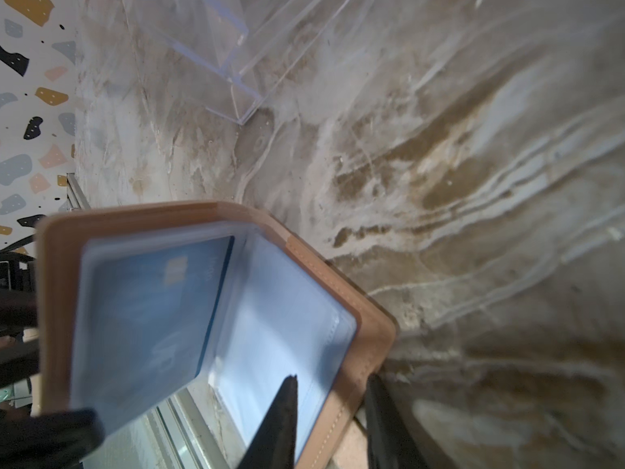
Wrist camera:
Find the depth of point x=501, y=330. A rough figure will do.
It's 3in away.
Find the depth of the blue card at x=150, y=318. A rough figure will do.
It's 5in away.
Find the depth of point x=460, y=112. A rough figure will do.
It's 3in away.
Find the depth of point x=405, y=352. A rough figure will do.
It's 3in away.
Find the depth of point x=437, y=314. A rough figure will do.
It's 3in away.
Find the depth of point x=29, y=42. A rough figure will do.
It's 19in away.
